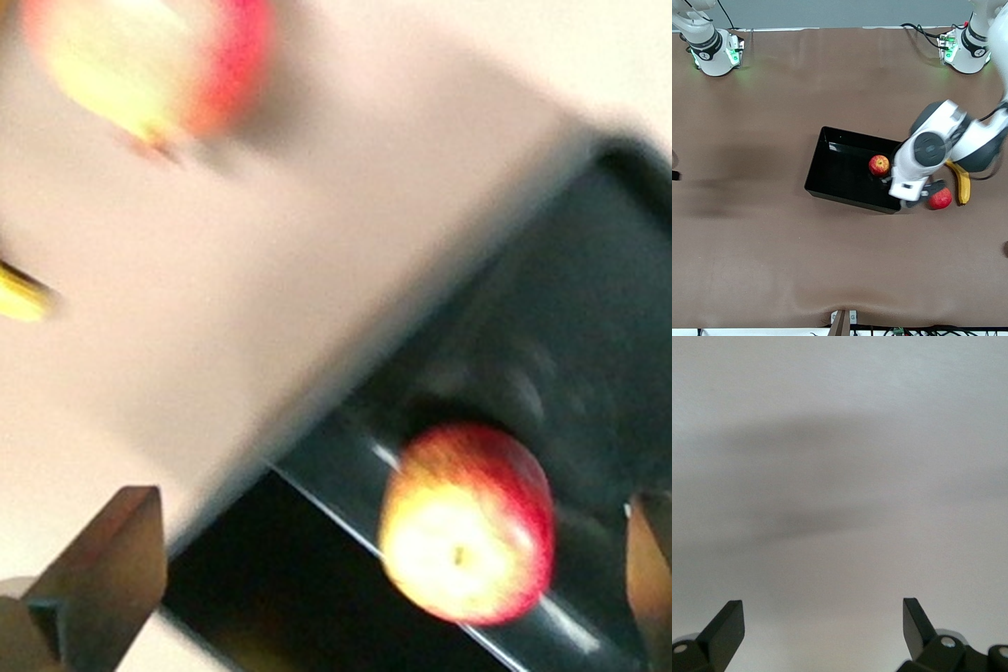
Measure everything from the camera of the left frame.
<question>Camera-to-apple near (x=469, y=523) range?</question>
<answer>292 mm.</answer>
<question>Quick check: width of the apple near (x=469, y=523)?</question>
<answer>69 mm.</answer>
